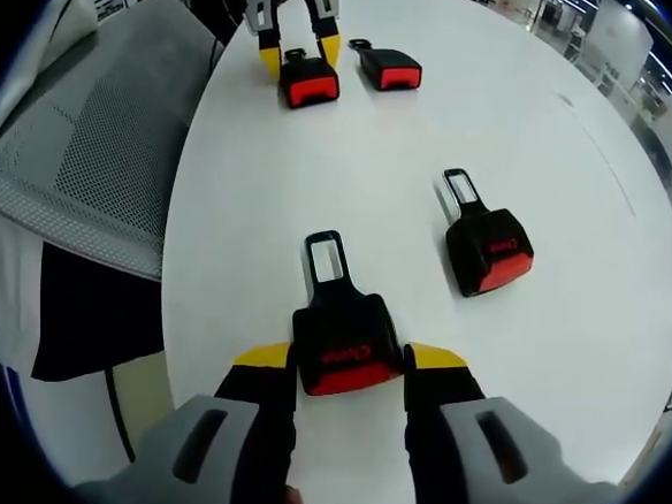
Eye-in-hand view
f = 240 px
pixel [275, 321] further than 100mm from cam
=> Yes
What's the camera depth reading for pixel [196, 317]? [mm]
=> 139mm
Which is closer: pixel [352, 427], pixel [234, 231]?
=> Pixel [352, 427]
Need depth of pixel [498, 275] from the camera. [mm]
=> 120mm
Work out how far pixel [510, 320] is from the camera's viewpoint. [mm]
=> 132mm
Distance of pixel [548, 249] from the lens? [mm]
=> 151mm
